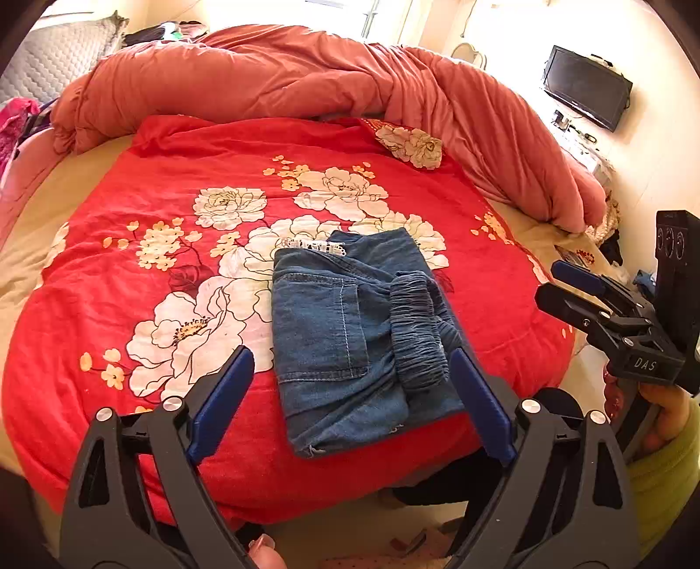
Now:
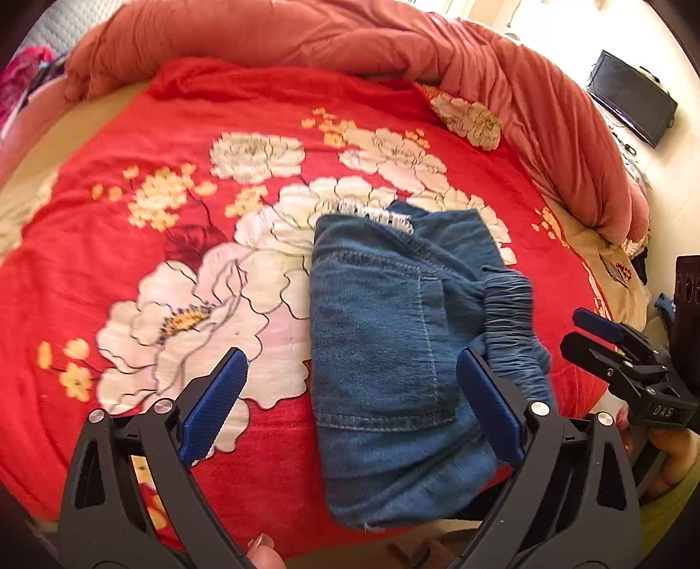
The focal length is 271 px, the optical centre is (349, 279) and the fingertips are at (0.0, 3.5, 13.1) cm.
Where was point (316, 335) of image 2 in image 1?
[274, 328]
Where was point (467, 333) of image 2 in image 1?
[379, 319]
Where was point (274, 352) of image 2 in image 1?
[250, 343]
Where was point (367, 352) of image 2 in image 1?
[304, 333]
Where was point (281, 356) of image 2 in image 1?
[255, 345]
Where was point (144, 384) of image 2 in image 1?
[164, 373]
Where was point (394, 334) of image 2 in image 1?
[321, 321]
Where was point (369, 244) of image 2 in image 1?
[309, 266]
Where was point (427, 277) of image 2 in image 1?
[348, 284]
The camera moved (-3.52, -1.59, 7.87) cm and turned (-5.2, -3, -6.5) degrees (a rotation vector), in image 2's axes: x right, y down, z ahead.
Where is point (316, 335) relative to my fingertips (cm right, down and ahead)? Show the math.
Match in image 1: (274, 328)
Lens distortion: small
With the camera's turn undone = (274, 328) rotated by (5.2, 3, 6.5) degrees = (286, 295)
Parallax in y = 295 - 335 = -40 px
Pixels from centre = 295 - 279 = 16 px
Depth = (focal length * move down - pixels from centre * move ahead) / parallax = (271 * (-1.59) - 16 * 7.87) / (-40) = (-430.89 - 125.92) / (-40) = -556.81 / (-40) = 13.9 cm
Right of the camera = (x - centre x) * depth / focal length = (316 - 349) * 13.9 / 271 = -1.7 cm
Down from the camera = (y - centre y) * depth / focal length = (335 - 279) * 13.9 / 271 = 2.9 cm
From the fingertips = (right, down, depth) - fingertips = (-1.7, 2.9, 13.9) - (0.0, 3.5, 13.1) = (-1.7, -0.6, 0.8) cm
Is that point where the fingertips would close? maybe
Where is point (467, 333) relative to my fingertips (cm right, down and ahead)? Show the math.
Match in image 1: (379, 319)
Lens distortion: too large to triangulate
Estimated depth: about 14.0 cm
Right of the camera: about 6.6 cm
Down from the camera: about 3.0 cm
From the fingertips = (right, down, depth) - fingertips = (6.6, 3.0, 14.0) - (0.0, 3.5, 13.1) = (6.6, -0.5, 0.9) cm
Is that point where the fingertips would close? no
